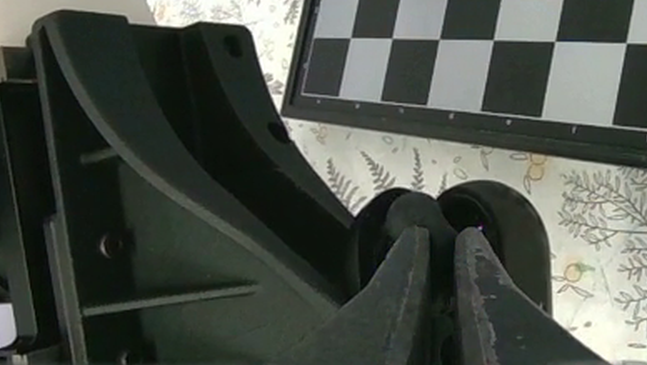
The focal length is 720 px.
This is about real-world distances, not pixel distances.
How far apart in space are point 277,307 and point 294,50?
1.008 feet

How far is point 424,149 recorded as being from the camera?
39.2 cm

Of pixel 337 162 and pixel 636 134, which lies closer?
pixel 636 134

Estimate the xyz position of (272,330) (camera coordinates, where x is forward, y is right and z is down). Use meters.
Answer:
(0.176, -0.011, 0.035)

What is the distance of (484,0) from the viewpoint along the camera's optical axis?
1.134 feet

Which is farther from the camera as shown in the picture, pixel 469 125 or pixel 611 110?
pixel 469 125

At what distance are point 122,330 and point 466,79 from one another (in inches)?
8.34

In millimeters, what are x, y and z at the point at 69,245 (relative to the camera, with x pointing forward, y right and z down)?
(193, -62, 16)

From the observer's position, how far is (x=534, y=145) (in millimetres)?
312

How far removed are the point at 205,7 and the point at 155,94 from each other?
0.399 metres

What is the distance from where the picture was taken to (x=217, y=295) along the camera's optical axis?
0.183 m

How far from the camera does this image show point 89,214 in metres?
0.196

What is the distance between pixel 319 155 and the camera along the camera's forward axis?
461 mm

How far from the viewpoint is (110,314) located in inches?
7.76

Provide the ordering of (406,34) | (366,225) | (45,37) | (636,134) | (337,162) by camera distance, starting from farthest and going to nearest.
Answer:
(337,162) > (406,34) > (636,134) > (45,37) > (366,225)

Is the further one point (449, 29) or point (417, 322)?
point (449, 29)

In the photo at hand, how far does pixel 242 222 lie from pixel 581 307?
0.189 metres

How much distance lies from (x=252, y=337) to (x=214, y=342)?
13mm

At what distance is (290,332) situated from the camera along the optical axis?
173mm

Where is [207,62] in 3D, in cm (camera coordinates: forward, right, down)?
(22.3, -3.4, -3.6)

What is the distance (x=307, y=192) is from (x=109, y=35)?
0.066 metres

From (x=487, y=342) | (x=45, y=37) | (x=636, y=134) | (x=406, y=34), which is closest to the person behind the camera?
(x=487, y=342)

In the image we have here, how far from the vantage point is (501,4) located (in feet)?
1.108
